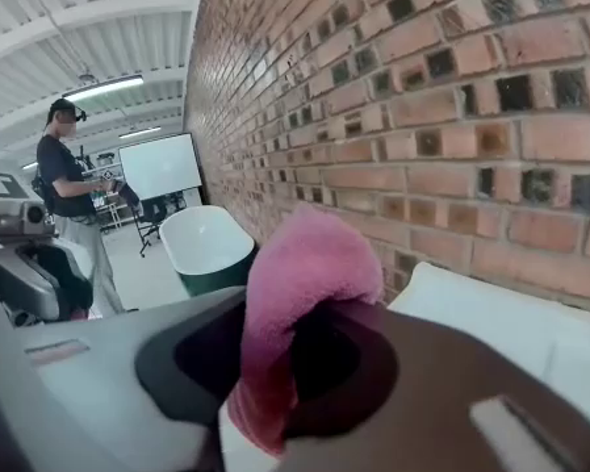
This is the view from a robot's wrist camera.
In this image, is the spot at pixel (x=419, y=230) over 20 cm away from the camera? yes
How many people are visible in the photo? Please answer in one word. One
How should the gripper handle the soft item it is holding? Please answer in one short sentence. It should keep a gentle but secure grip on the fabric so that it neither slips nor snags.
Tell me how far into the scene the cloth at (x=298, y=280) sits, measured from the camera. ~7.7 cm
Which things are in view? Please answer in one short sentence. In view are a pink cloth, a brick wall, a whiteboard, a white bathtub with a dark exterior, a person wearing a cap, a chair and ceiling lights.
